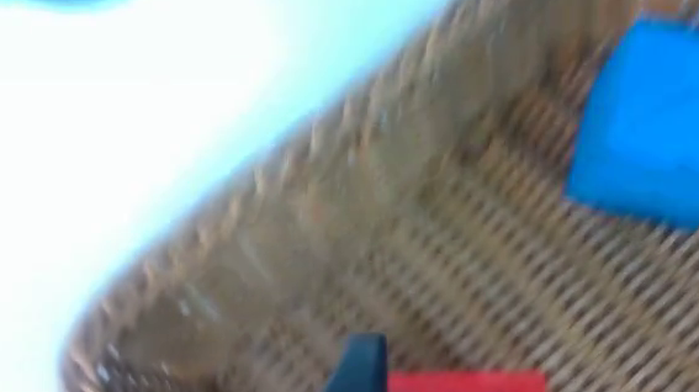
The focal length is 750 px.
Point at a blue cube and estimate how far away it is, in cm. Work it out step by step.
Location: (666, 126)
Edge pixels: (653, 217), (698, 34)
Apparent size = sqrt((698 - 653)^2 + (217 - 34)^2) = 188 px
True size ≈ 6.7 cm
Depth = focal length * true size / apparent size = 750 * 6.7 / 188 = 26.7 cm
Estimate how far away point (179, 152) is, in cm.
30.9
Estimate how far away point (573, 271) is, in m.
0.286
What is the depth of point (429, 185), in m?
0.295
